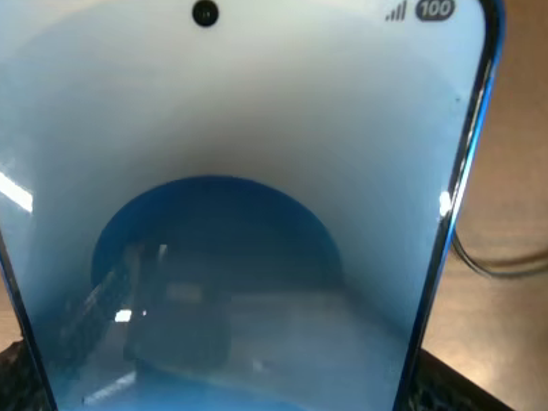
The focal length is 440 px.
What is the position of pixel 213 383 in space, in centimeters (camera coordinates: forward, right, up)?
(8.9, -1.3, -3.7)

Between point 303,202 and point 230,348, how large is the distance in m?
0.034

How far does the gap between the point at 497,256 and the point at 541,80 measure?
0.374ft

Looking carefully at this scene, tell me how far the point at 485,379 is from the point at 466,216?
122 millimetres

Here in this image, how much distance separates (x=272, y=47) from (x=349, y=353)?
58mm

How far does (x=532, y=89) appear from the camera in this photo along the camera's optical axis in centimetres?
28.7

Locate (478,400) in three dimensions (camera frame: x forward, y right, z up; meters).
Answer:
(0.075, 0.034, -0.032)

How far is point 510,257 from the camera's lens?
30.8cm

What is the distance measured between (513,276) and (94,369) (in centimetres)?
30.0

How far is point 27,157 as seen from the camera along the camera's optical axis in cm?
6.5

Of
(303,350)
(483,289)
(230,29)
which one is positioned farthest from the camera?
(483,289)

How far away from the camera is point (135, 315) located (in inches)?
3.15

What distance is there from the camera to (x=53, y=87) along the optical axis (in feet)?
0.202

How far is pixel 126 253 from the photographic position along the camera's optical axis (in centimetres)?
7.4

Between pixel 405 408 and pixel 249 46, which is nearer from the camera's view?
pixel 249 46

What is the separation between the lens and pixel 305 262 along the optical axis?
0.077 m

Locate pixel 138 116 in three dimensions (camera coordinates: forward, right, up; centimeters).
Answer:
(6.5, -2.0, 1.3)

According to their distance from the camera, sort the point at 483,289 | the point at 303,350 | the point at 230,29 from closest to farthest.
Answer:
the point at 230,29, the point at 303,350, the point at 483,289

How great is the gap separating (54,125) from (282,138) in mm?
35

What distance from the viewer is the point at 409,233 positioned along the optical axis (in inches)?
2.94

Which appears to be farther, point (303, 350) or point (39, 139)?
point (303, 350)

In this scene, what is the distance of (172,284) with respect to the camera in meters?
0.078
